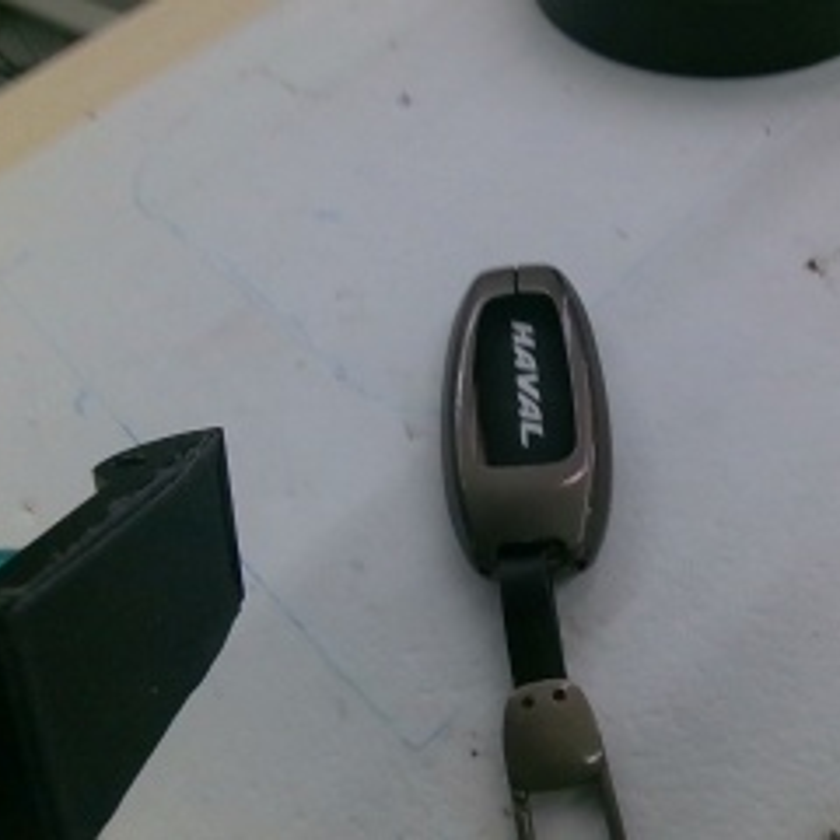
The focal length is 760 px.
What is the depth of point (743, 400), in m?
0.203
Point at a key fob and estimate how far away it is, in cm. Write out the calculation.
Pixel: (526, 421)
Endpoints: (443, 426), (608, 414)
Size in pixels = sqrt((608 - 443)^2 + (426 - 414)^2) = 165 px
True size ≈ 4.0 cm
Depth = focal length * true size / size in pixels = 760 * 4.0 / 165 = 18.4 cm
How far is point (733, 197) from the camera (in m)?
0.238
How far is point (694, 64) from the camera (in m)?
0.261
